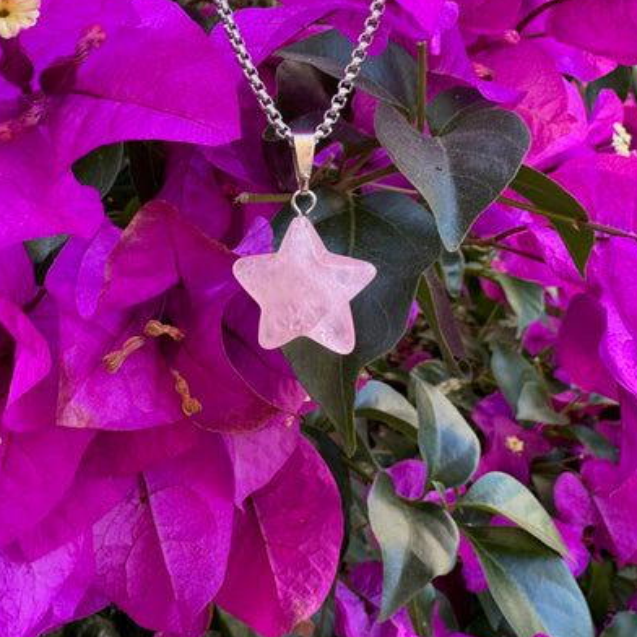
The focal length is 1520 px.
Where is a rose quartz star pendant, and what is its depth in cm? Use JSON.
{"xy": [304, 278], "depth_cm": 21.6}
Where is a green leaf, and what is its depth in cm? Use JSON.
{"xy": [376, 304], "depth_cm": 23.0}
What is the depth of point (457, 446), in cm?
34.3
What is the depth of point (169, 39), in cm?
23.3
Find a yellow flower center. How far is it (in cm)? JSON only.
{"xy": [5, 10], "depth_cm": 22.0}
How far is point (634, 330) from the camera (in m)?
0.269
